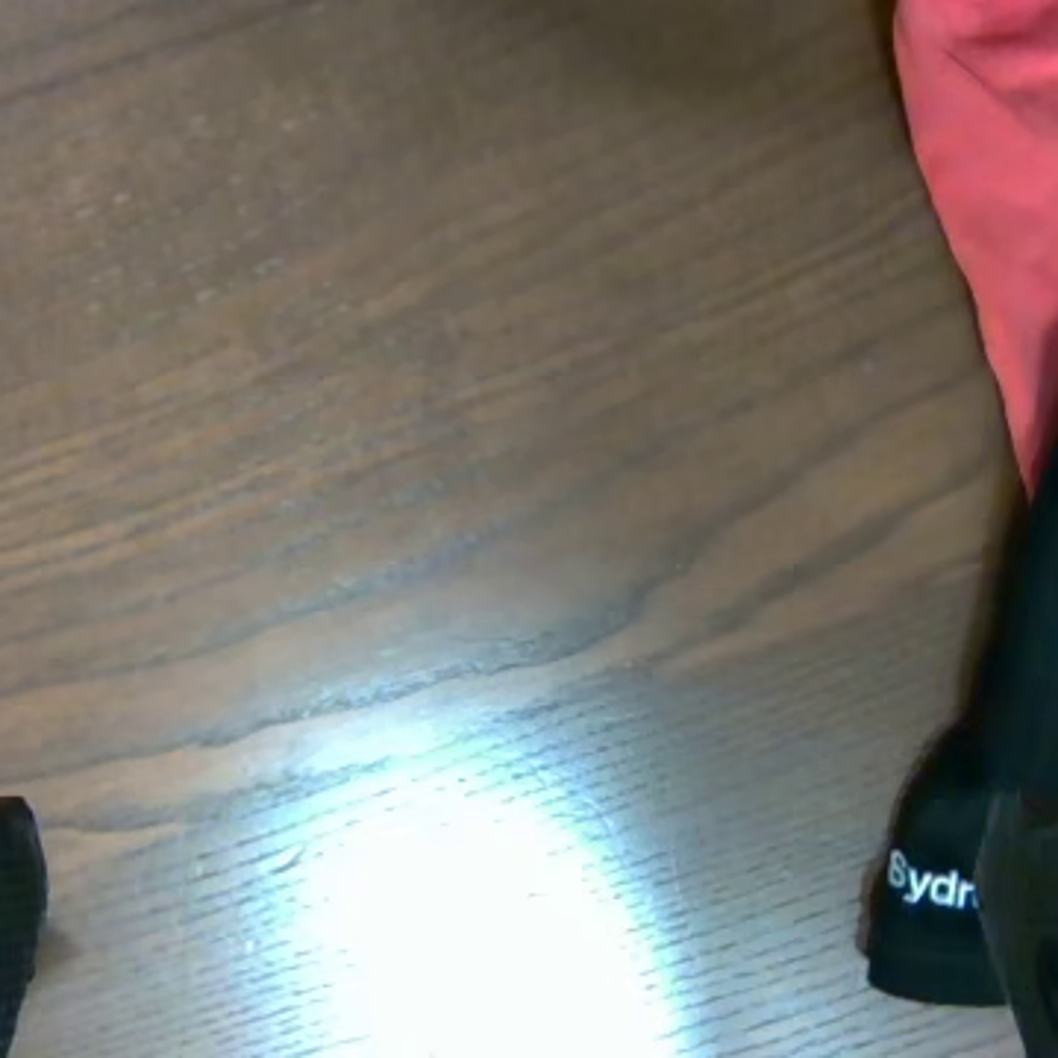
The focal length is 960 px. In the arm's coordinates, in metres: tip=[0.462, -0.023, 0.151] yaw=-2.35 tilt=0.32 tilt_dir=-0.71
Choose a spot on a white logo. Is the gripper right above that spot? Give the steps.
White logo: pixel (944, 886)
Going straight down, the gripper lands at: (520, 593)
Error right in the image: about 0.113 m
Error up in the image: about -0.076 m
Image right, in the arm's axes = (cos(yaw), sin(yaw)) = (cos(-2.35), sin(-2.35)) = (-0.703, -0.711)
Image up, in the arm's axes = (-sin(yaw), cos(yaw)) = (0.711, -0.703)
Move = error right * image right + error up * image up = 0.113 * (-0.703, -0.711) + (-0.076) * (0.711, -0.703) = (-0.133, -0.027) m
Goal = tip + move = (0.462, -0.023) + (-0.133, -0.027) = (0.329, -0.050) m
Length of the move = sqrt((-0.133)^2 + (-0.027)^2) = 0.136 m
Lined up (within 0.02 m)? 0.136 >= 0.02, so no
